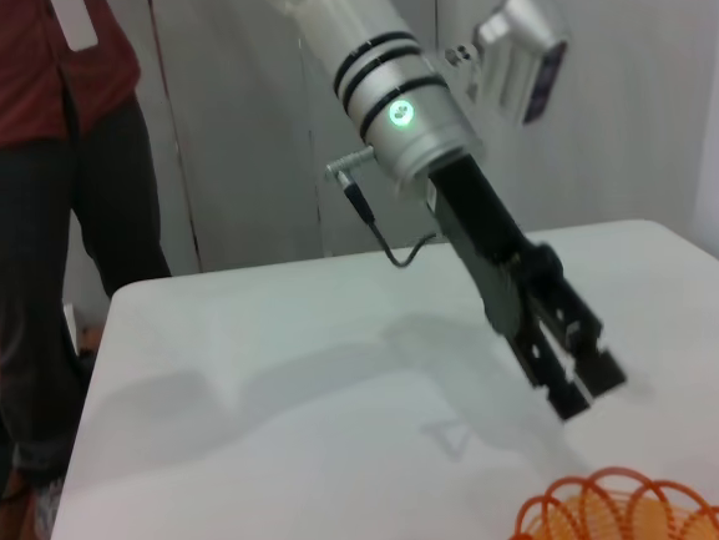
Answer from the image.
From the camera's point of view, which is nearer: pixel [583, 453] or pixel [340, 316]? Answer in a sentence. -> Pixel [583, 453] is closer to the camera.
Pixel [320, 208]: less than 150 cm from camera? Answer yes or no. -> no
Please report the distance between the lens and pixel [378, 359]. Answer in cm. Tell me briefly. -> About 62 cm.
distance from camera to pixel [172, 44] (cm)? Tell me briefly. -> About 178 cm.
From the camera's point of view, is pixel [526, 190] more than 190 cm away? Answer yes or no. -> no
